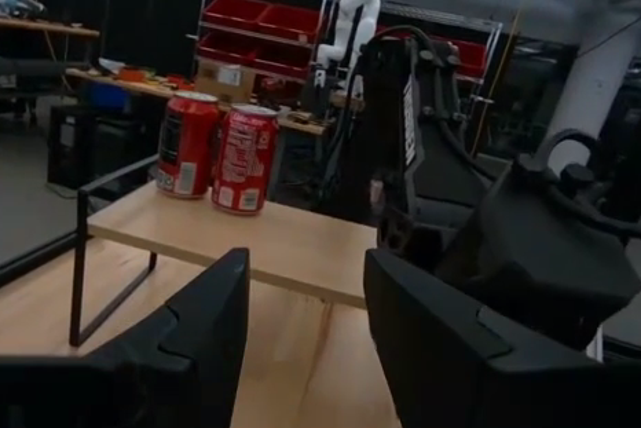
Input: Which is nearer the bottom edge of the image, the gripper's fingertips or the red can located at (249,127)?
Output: the gripper's fingertips
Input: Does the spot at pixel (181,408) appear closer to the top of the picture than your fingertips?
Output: no
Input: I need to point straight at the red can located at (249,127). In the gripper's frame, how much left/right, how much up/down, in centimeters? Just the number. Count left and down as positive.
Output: 3.4, 4.4
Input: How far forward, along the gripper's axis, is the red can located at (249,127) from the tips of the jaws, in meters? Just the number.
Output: 0.392
